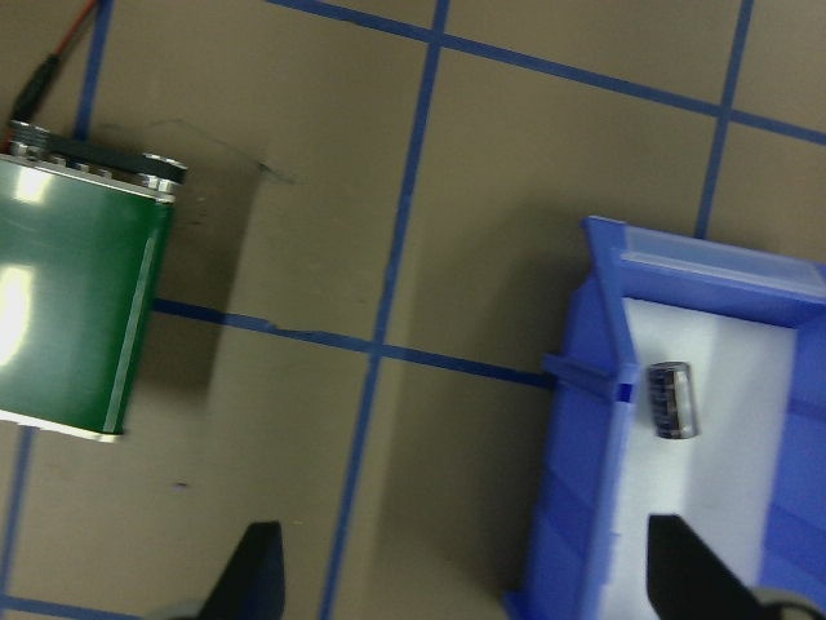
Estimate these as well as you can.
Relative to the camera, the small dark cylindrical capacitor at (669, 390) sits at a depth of 0.453 m.
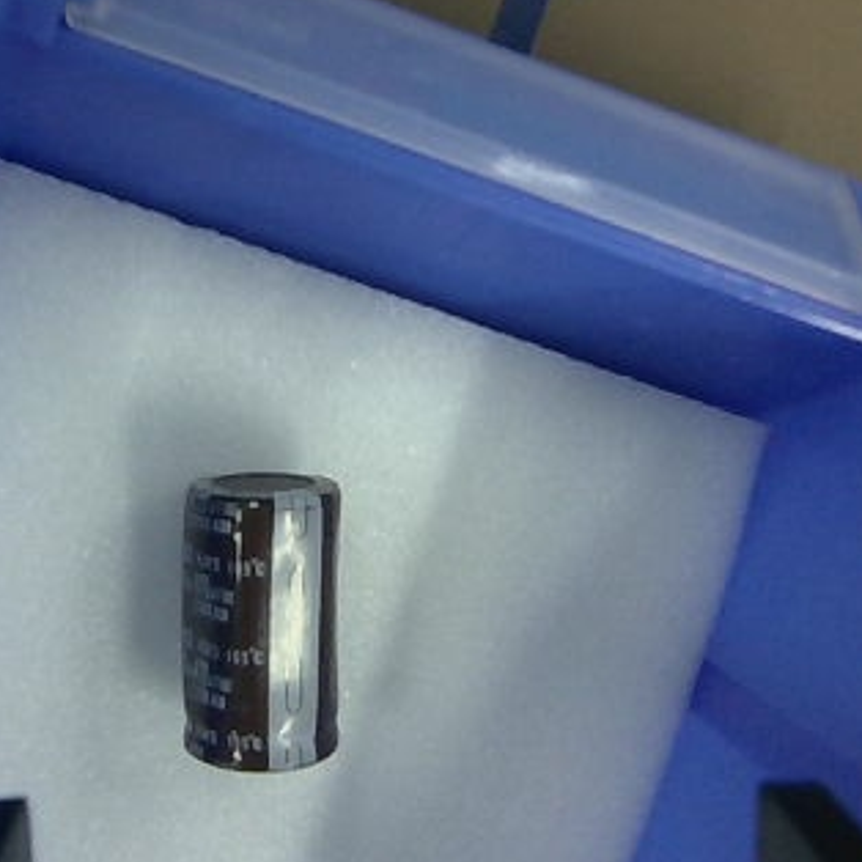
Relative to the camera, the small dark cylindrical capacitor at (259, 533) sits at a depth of 0.227 m.
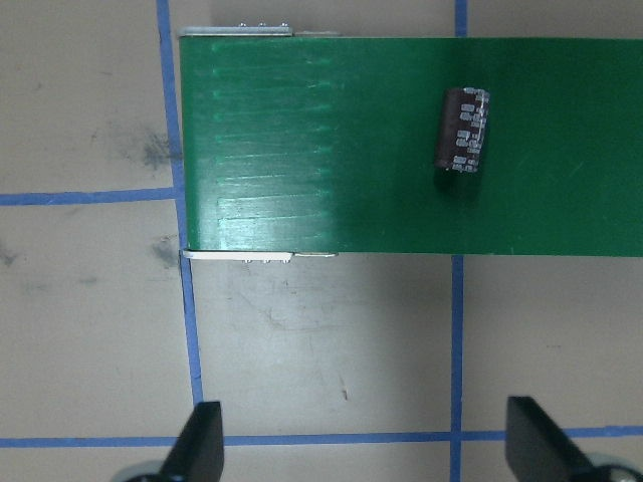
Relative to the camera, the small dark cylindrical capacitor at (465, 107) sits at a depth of 0.308 m.
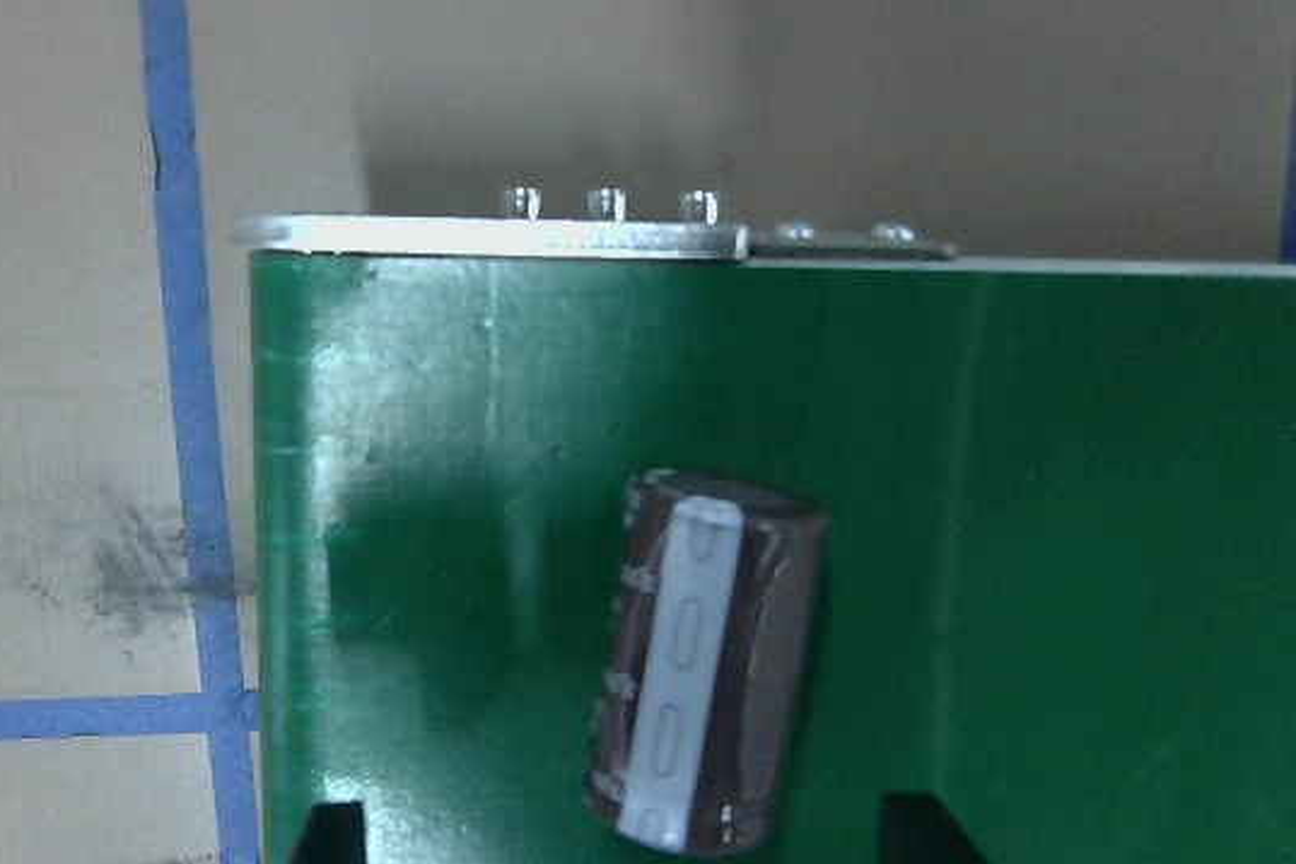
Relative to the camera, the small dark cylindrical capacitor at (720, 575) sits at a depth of 0.177 m.
